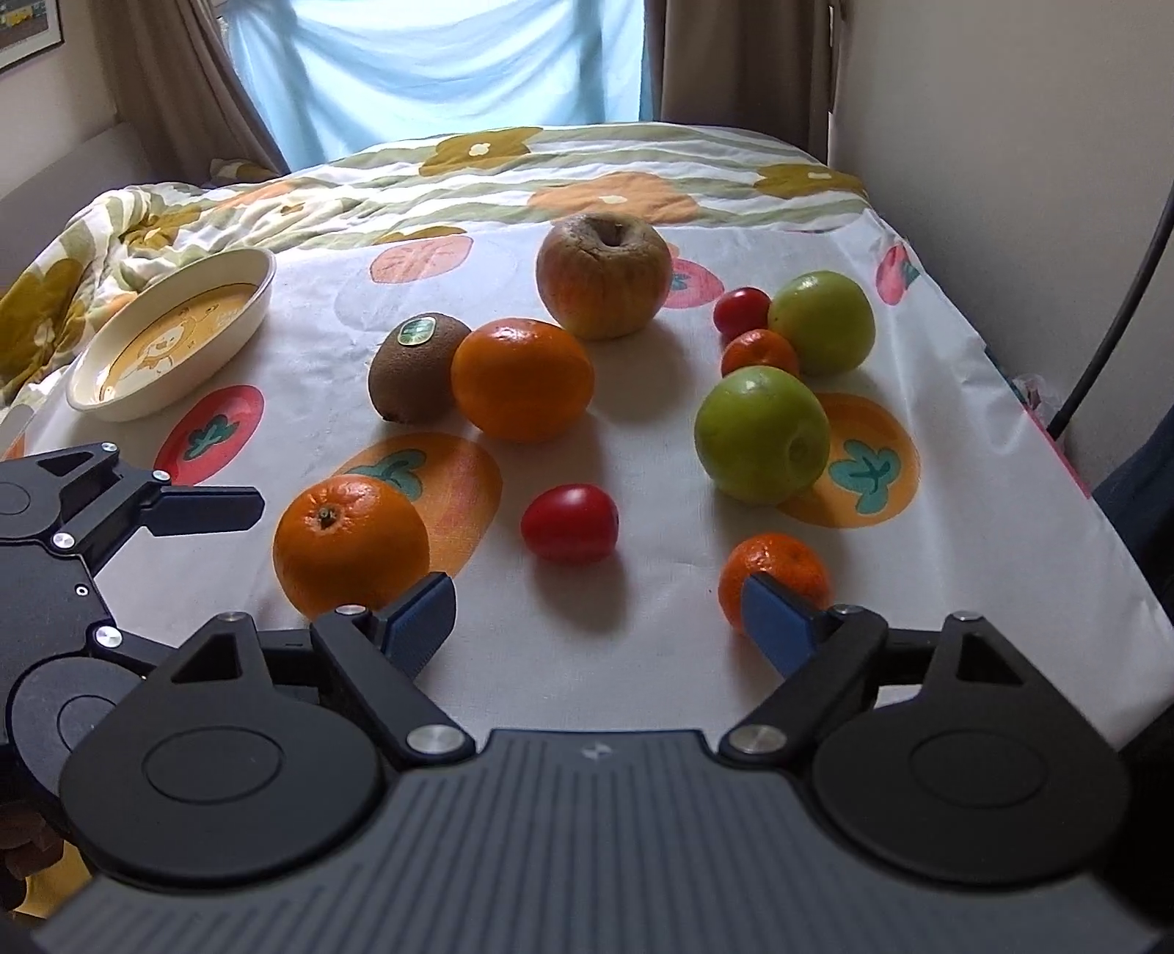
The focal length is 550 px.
**How wide does the hand have to open to take the red tomato?**
3.6 centimeters

**Between the oval cream dish and the big orange, which is at greater depth?**
The oval cream dish

**how far between the big orange at pixel (x=351, y=544) and the red tomato at pixel (x=571, y=524)**
7.5 centimeters

**Camera distance of the red tomato?**
18.8 centimeters

